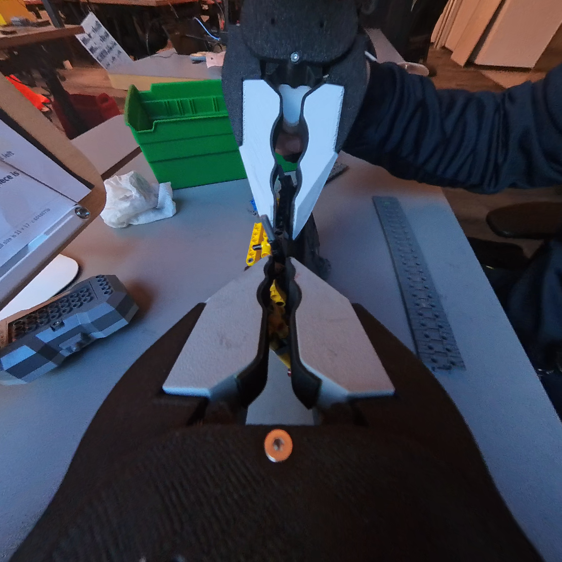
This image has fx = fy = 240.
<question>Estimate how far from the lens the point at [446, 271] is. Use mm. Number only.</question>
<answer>288</answer>
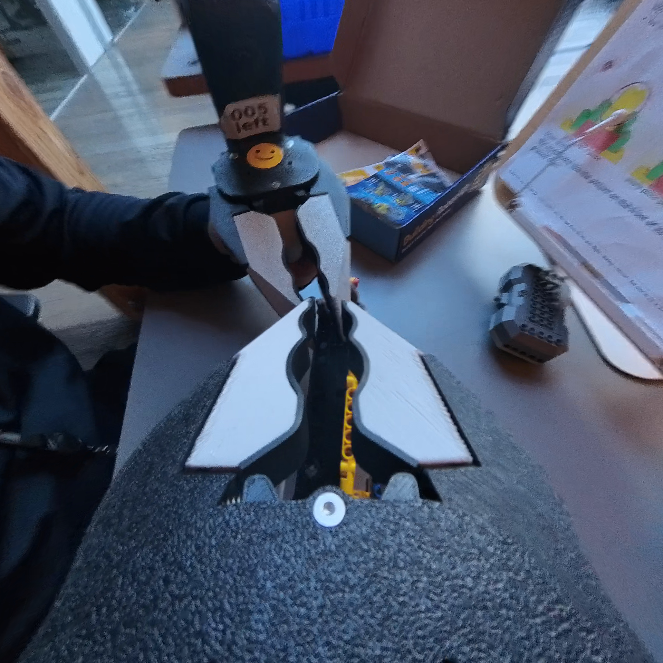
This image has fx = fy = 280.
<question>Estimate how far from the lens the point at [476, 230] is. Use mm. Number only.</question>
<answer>386</answer>
